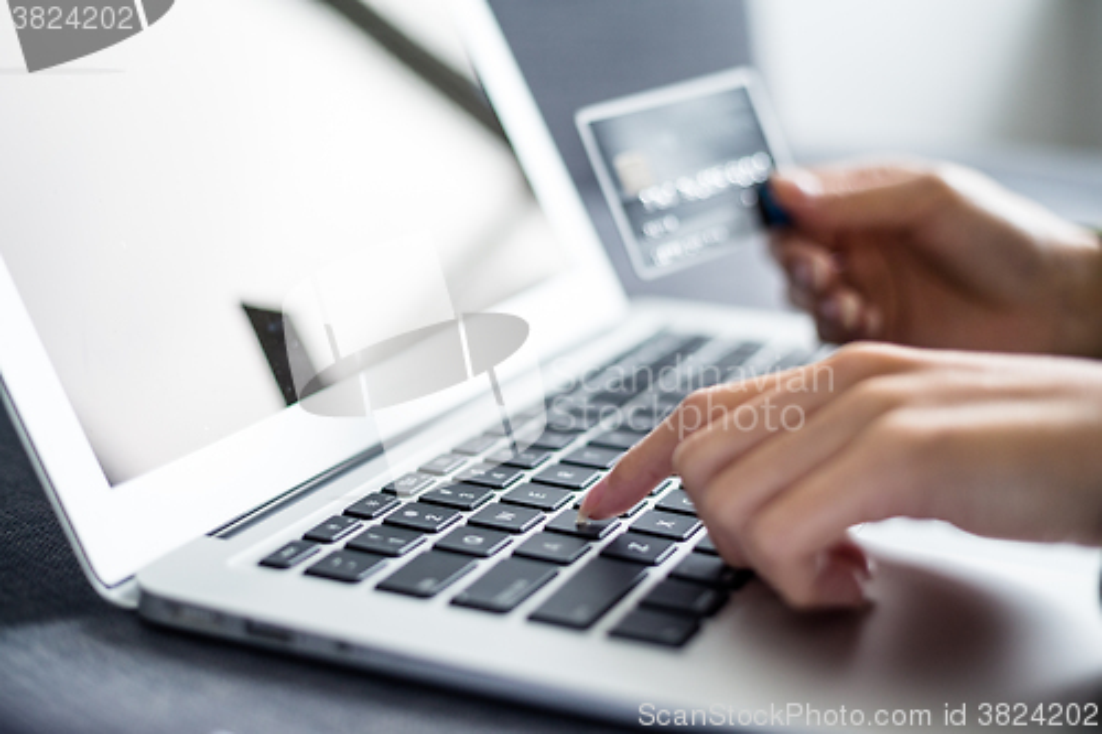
From this vantage point, how far off is the keyboard key at (589, 594), in cm? Answer in a sentence. It's about 28.9 cm away.
From this vantage point, how far off is the point at (91, 150), in cm? Answer in a sentence. It's about 33.9 cm away.
From this vantage point, how far off is the point at (955, 501), in cm? Answer in a sentence. It's about 28.1 cm away.
From this vantage point, how far off is the point at (9, 609), in cm? Answer in a sentence. It's about 31.4 cm away.
From this vantage point, how far off is the point at (93, 223), in cm? Answer in a sentence. It's about 33.4 cm away.
